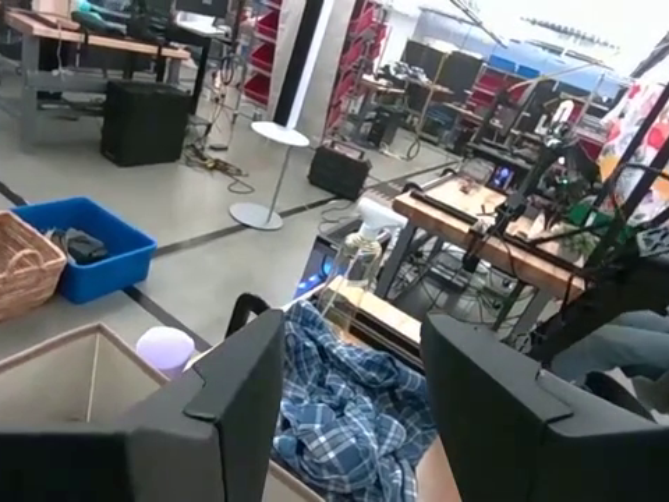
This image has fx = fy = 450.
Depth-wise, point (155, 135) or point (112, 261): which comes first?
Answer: point (112, 261)
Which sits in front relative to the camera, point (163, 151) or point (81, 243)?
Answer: point (81, 243)
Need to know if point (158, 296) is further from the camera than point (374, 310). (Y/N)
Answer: Y
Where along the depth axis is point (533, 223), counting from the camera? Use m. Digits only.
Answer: 2.12
